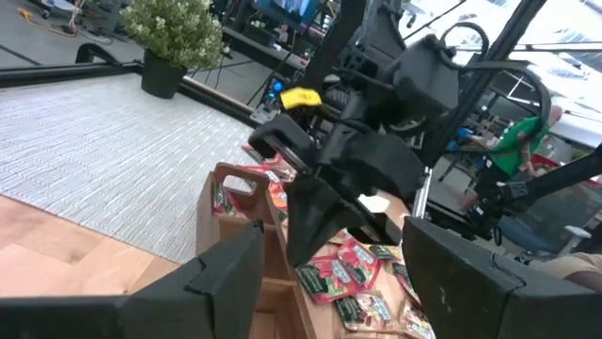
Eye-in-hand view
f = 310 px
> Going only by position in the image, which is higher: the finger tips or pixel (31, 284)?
the finger tips
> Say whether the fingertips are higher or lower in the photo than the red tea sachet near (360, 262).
higher
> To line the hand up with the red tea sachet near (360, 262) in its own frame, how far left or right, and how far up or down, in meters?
right by 0.069m / down by 0.207m
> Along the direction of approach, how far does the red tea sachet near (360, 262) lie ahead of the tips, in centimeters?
around 26.0cm
